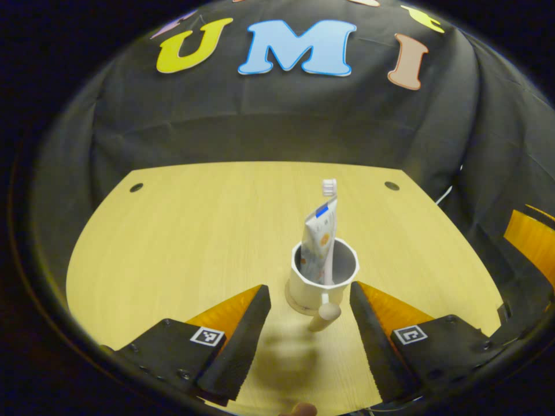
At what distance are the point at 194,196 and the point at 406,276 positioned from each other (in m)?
0.563

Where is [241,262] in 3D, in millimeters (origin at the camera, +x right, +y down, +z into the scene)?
(-68, 111, 325)

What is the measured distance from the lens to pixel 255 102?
525mm

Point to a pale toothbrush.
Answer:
(329, 190)

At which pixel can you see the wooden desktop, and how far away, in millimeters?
[182, 231], 378 millimeters

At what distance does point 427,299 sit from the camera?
22.5 centimetres

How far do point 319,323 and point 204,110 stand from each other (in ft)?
2.402

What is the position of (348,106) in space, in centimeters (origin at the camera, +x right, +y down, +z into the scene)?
(22.4, -39.9, 50.9)

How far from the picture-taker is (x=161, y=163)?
2.249ft

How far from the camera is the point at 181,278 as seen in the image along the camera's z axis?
0.937ft

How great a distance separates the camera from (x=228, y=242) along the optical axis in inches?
14.21

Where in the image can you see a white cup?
(318, 283)

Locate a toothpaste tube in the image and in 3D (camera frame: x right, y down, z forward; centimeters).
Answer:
(318, 242), at (4.0, 3.9, 17.5)

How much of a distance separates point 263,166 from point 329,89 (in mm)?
383

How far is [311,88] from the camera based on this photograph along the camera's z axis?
1.579 ft

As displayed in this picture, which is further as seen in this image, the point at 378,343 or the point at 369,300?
the point at 369,300

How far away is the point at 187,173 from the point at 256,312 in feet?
2.033

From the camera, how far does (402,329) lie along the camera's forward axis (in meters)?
0.055

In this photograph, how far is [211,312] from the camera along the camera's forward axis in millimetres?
95

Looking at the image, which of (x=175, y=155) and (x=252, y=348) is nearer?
(x=252, y=348)

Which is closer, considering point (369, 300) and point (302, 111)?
point (369, 300)
